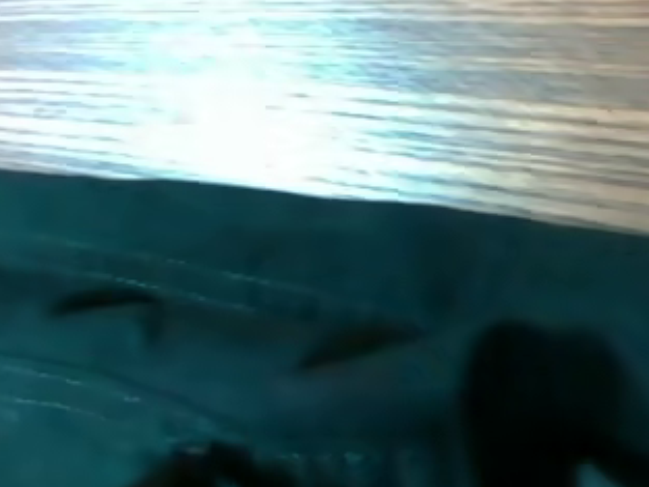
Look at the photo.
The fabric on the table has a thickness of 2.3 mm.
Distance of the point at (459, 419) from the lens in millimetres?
111
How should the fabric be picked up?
Pinch a raised fold gently and lift it slowly so it doesn't snag.
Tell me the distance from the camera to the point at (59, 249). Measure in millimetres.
171
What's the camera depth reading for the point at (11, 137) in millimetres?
191
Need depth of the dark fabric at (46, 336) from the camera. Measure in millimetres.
168
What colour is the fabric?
Dark teal
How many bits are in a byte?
Eight
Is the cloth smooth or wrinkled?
Wrinkled
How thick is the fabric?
2.3 mm
